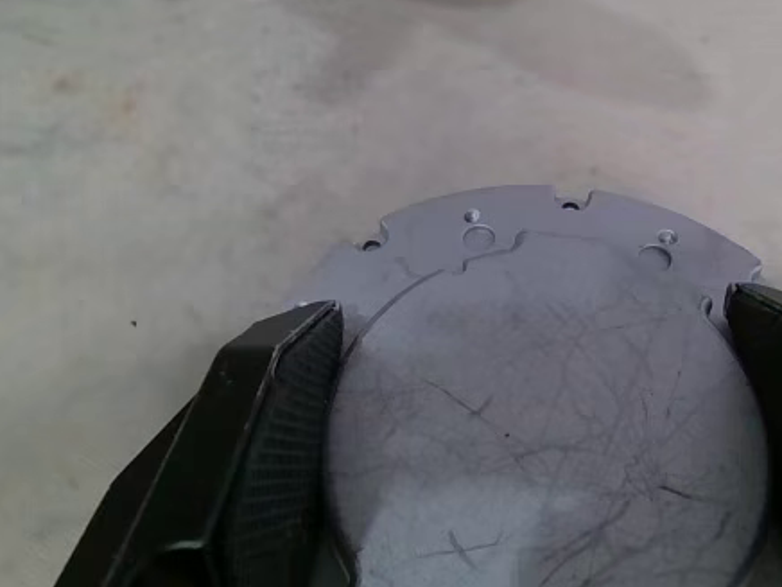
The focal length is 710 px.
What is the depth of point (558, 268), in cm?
10.3
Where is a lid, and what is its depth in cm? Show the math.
Location: (535, 451)
Edges: (327, 450), (763, 433)
Size in the image = sqrt((763 - 327)**2 + (450 - 433)**2) = 436 px
Actual size ~ 5.5 cm
Distance = focal length * actual size / size in the image = 710 * 5.5 / 436 = 9.0 cm
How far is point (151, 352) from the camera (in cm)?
11.7
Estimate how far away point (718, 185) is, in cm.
14.0
